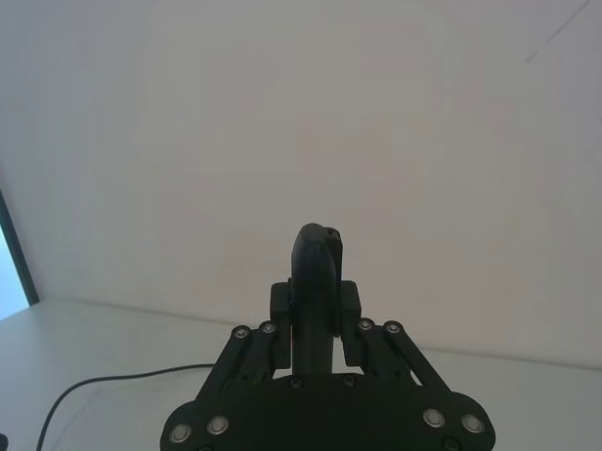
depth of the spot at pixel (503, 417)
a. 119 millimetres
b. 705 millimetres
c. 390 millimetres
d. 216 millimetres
c

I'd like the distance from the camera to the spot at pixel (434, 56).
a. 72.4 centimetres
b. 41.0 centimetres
b

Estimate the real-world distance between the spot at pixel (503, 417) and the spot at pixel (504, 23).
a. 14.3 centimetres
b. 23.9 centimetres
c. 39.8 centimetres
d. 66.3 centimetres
c

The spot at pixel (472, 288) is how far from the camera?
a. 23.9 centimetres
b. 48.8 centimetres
b

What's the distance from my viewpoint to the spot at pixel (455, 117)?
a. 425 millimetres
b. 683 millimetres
a

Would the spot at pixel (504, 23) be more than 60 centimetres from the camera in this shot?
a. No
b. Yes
a

